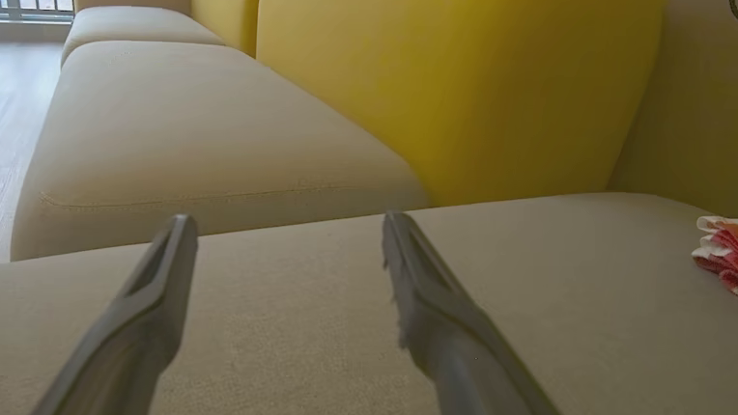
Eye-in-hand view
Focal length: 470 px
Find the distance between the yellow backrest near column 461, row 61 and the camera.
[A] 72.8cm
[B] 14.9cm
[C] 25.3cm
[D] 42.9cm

[A]

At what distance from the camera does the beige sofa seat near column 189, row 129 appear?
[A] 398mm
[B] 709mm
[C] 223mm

[B]

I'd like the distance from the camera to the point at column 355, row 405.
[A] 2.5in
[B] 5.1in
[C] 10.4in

[C]

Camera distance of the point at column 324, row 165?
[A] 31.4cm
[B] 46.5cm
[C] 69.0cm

[C]

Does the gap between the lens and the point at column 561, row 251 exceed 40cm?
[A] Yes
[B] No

[A]

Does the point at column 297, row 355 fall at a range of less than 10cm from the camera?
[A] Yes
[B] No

[B]

